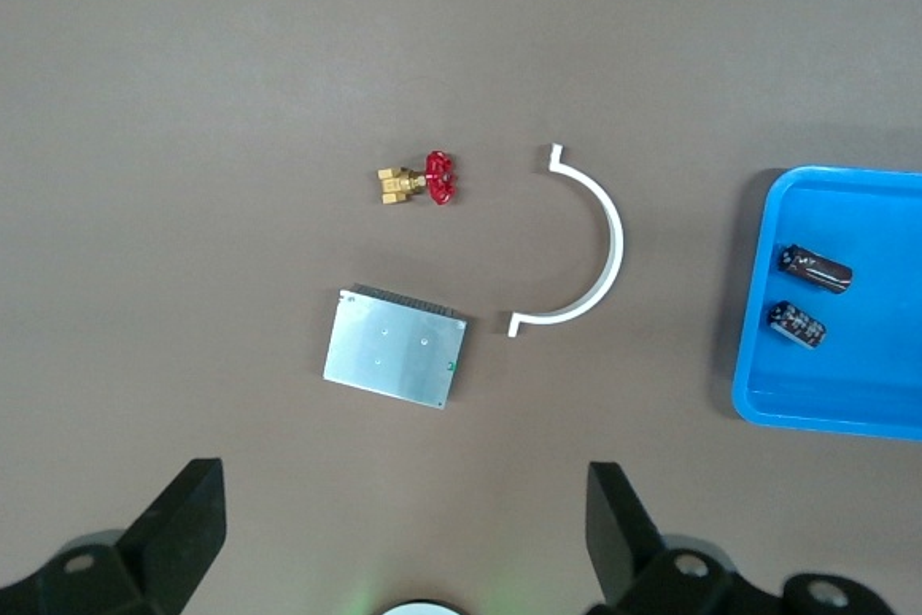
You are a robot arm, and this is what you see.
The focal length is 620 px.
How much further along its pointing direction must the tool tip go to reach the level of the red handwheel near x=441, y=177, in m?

~0.432 meters

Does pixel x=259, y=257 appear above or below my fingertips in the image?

above

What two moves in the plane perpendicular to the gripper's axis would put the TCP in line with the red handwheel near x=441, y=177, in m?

0.007 meters right and 0.106 meters up

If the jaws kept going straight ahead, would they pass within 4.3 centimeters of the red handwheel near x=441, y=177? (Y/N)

N

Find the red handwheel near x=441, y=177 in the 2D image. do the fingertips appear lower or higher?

lower

